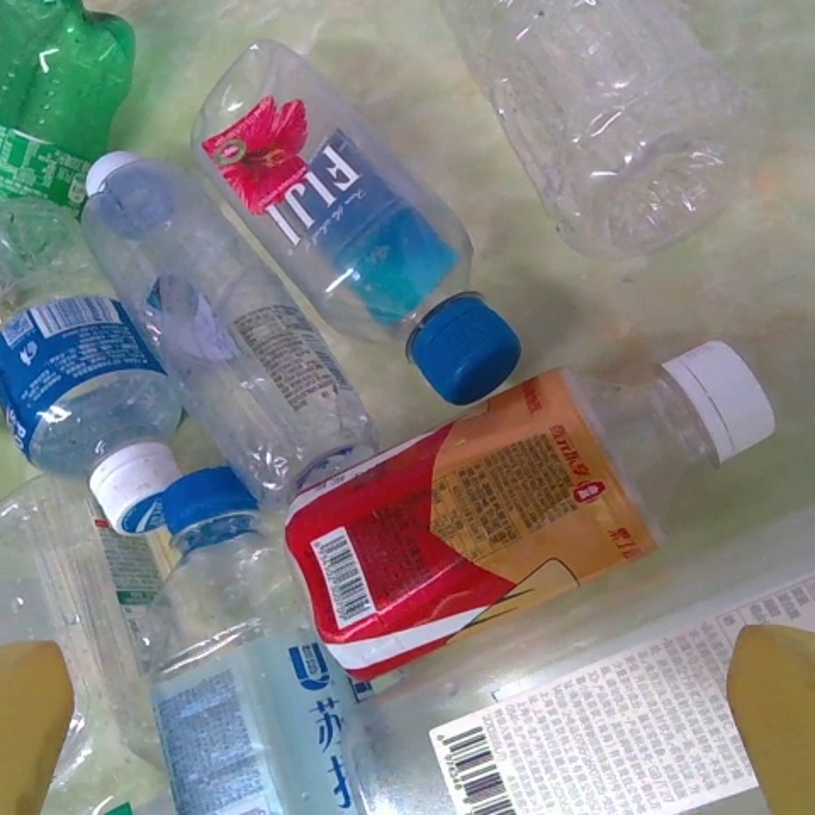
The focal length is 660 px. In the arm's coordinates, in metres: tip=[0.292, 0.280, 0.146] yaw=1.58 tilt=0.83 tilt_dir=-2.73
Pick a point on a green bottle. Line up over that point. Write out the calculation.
Green bottle: at (53, 85)
Where the gripper would land: (525, 645)
Gap right in the picture ≈ -0.192 m
Gap up in the picture ≈ 0.241 m
Picture right, in the arm's axes = (cos(yaw), sin(yaw)) = (cos(1.58), sin(1.58)) = (-0.009, 1.000)
Picture up, in the arm's axes = (-sin(yaw), cos(yaw)) = (-1.000, -0.009)
Move = gap right · picture right + gap up · picture up = -0.192 · (-0.009, 1.000) + 0.241 · (-1.000, -0.009) = (-0.239, -0.194) m
New position = tip + move = (0.292, 0.280) + (-0.239, -0.194) = (0.053, 0.086) m
Length of the move = √((-0.239)² + (-0.194)²) = 0.308 m
Lined up already (within 0.02 m)? 0.308 ≥ 0.02, so no
